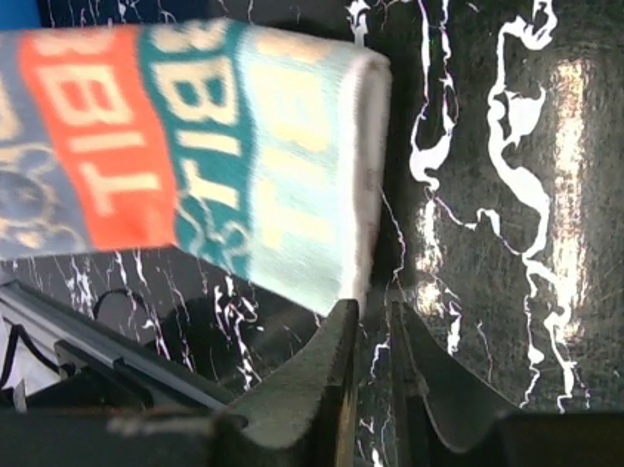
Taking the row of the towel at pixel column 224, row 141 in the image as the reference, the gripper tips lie below it.
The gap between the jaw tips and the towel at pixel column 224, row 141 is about 7 inches.
